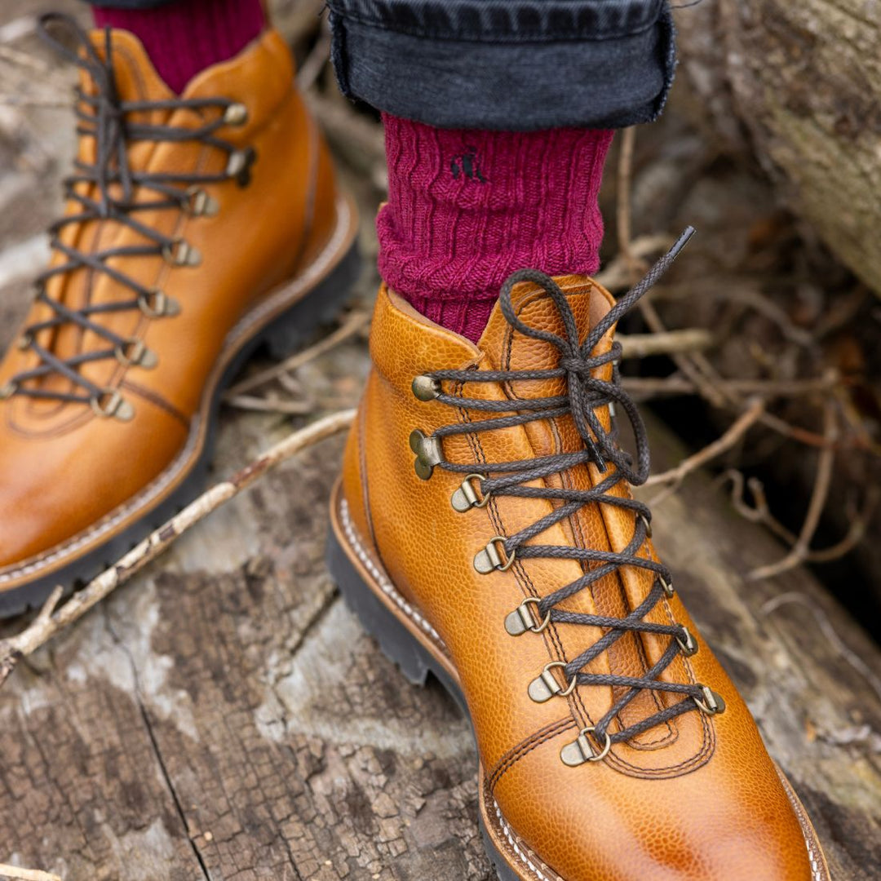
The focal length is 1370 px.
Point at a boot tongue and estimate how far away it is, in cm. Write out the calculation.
Location: (98, 232)
Edge pixels: (53, 409), (135, 37)
Size in pixels = √((135 - 53)² + (409 - 37)²) = 381 px
True size ≈ 18.2 cm
Distance from the camera = focal length × true size / size in pixels = 1370 × 18.2 / 381 = 65.4 cm
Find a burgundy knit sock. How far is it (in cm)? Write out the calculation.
Location: (485, 214)
Edge pixels: (380, 253), (602, 172)
Size in pixels = √((602 - 380)² + (253 - 172)²) = 236 px
True size ≈ 9.2 cm
Distance from the camera = focal length × true size / size in pixels = 1370 × 9.2 / 236 = 53.4 cm
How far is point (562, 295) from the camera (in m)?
0.52
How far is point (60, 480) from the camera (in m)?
0.62
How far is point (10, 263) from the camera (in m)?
0.80
